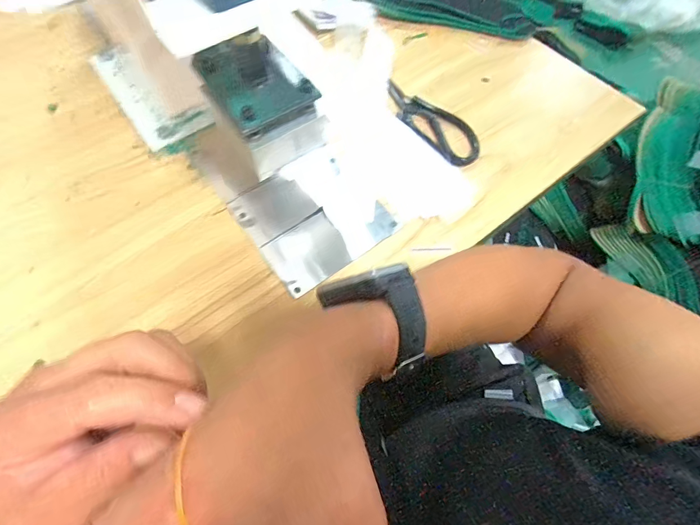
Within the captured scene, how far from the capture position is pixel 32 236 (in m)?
0.408

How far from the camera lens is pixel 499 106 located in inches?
19.86

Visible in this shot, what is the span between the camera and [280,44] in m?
0.539

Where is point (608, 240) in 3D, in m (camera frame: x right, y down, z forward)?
(0.580, -0.050, 0.831)

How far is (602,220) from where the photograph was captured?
2.696 ft

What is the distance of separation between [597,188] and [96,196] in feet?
3.147

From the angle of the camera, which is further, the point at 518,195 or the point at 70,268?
the point at 518,195

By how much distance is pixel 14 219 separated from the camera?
417 mm

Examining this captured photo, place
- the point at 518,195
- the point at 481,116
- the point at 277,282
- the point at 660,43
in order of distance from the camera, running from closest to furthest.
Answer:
1. the point at 277,282
2. the point at 518,195
3. the point at 481,116
4. the point at 660,43

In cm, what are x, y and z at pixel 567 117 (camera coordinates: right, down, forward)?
(28.2, -18.8, 48.1)

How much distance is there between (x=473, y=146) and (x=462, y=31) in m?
0.215

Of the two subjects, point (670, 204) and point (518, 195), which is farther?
point (670, 204)

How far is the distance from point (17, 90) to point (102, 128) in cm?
14.1

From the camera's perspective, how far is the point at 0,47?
1.746 feet

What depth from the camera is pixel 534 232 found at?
930 mm

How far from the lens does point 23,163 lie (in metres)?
0.446

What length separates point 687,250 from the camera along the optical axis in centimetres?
71.6

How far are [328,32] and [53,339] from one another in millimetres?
515

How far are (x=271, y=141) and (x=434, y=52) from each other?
14.07 inches

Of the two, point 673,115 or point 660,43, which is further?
point 660,43

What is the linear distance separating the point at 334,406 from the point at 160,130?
1.518 feet

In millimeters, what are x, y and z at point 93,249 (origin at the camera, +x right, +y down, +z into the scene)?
(-281, -14, 405)

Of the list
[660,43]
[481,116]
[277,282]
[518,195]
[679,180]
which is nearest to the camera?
[277,282]
